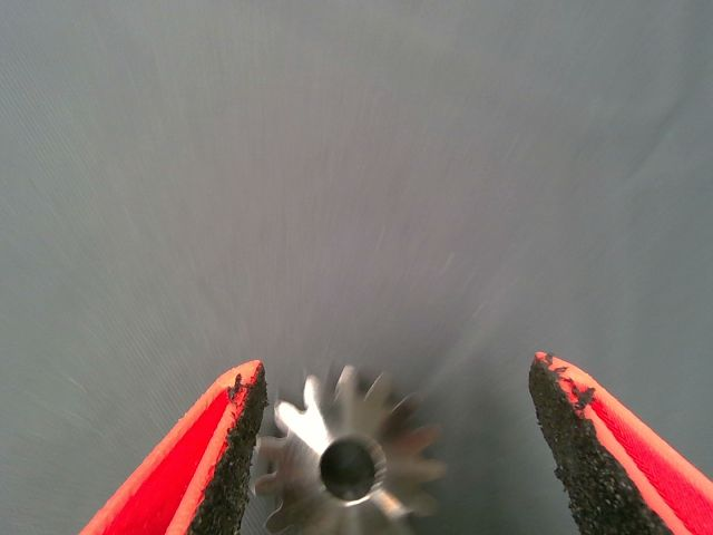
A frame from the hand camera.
Please report the distance between the lens and the larger gear at 349,464.

11.6 cm

Who's farther from the camera here, point 635,149 or point 618,511?

point 635,149

Where along the depth axis is point 603,138, counting from the camera?

17.9 cm

I need the actual distance from point 499,225 to the larger gear at 349,464, not the on-screen one.

10.1 cm

